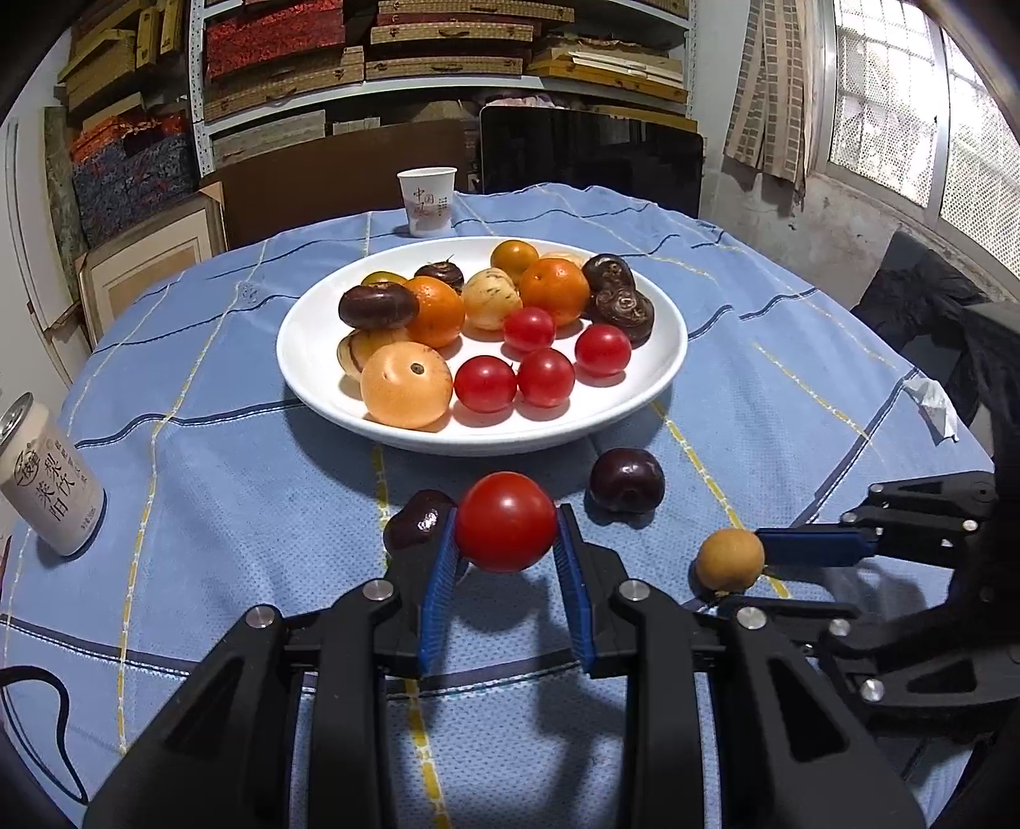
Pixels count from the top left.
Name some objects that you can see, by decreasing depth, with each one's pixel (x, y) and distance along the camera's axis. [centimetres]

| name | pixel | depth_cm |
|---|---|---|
| white paper cup | [427, 193] | 40.1 |
| dark brown chestnut | [446, 271] | 28.4 |
| dark brown chestnut | [602, 271] | 25.7 |
| dark brown chestnut | [626, 308] | 23.4 |
| pale yellow round fruit | [490, 295] | 23.3 |
| white plate | [309, 336] | 22.6 |
| dark brown chestnut | [377, 305] | 17.8 |
| dark brown chestnut | [621, 479] | 15.5 |
| dark brown chestnut | [415, 524] | 13.7 |

